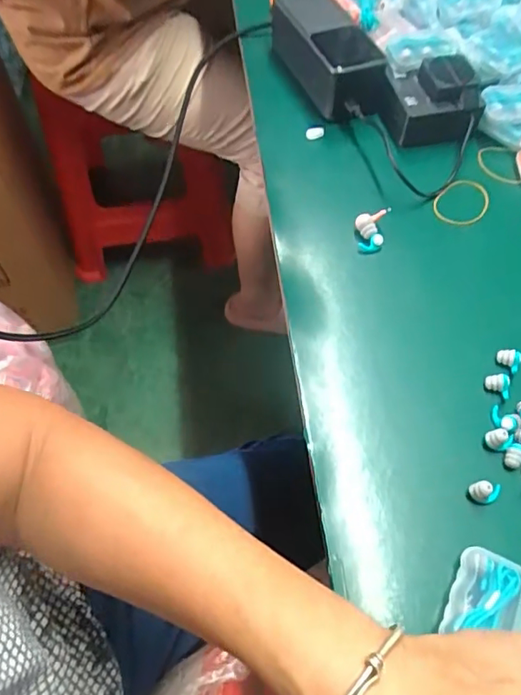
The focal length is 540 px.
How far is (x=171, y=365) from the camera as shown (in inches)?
45.61

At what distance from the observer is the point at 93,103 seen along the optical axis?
852mm

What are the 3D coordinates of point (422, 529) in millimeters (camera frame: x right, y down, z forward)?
(92, 103, 297)

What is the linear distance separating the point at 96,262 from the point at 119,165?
36.2 cm

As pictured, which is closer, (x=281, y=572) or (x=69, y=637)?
(x=281, y=572)

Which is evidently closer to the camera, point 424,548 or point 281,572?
point 281,572

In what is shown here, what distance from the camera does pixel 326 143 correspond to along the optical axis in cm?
46.1

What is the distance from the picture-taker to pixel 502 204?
1.373ft

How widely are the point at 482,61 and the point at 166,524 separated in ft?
1.51

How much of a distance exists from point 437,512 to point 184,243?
3.294 ft

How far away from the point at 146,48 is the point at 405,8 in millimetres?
388

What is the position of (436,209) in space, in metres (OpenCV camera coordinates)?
(0.138, -0.107, 0.416)

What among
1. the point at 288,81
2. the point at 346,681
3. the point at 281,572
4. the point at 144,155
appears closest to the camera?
the point at 346,681

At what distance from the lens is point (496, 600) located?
0.26 m

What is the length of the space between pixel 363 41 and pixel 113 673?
20.66 inches

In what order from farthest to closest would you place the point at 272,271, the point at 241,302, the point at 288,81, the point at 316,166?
the point at 241,302 → the point at 272,271 → the point at 288,81 → the point at 316,166

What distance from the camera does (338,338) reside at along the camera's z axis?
0.36 meters

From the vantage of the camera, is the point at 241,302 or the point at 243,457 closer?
the point at 243,457

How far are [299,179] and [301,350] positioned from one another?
16.4 cm

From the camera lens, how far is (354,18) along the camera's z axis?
469 mm

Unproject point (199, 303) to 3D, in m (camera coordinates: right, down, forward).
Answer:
(-0.153, -0.110, 1.361)

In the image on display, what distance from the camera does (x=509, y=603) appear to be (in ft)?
0.86

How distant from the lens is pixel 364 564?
28.5 centimetres
